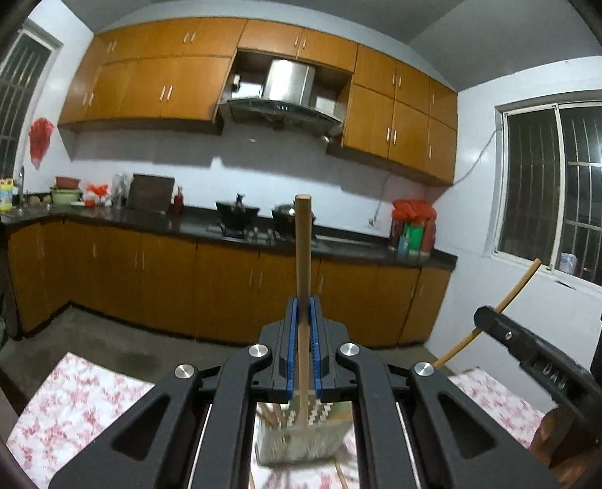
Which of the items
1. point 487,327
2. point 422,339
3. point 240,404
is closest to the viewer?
point 240,404

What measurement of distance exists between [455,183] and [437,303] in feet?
3.520

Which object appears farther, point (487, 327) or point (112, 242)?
point (112, 242)

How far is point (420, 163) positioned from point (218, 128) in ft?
5.356

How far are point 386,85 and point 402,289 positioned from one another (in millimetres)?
1617

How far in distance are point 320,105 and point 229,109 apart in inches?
32.59

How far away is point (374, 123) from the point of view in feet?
5.189

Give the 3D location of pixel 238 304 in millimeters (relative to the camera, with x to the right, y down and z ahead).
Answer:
(-392, 376, 1442)

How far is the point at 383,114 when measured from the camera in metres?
1.577

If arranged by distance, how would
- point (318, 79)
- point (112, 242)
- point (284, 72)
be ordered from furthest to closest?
point (318, 79), point (284, 72), point (112, 242)

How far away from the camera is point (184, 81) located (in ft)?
4.125

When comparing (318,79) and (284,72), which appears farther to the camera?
(318,79)

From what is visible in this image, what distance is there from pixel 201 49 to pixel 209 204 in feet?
4.215

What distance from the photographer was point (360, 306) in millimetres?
1608

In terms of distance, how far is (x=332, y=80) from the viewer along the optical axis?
163.2cm

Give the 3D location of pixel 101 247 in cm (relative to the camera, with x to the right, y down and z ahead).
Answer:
(-133.6, 2.6, 118.5)

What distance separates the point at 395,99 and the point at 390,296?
155.1cm

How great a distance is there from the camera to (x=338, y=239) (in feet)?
6.736

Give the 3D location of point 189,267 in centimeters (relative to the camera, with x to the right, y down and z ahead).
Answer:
(-67.2, 14.1, 133.7)

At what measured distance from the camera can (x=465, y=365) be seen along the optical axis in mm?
1358

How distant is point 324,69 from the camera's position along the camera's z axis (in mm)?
1492

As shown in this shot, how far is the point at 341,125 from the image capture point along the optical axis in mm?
1571

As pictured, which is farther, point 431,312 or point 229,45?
point 431,312
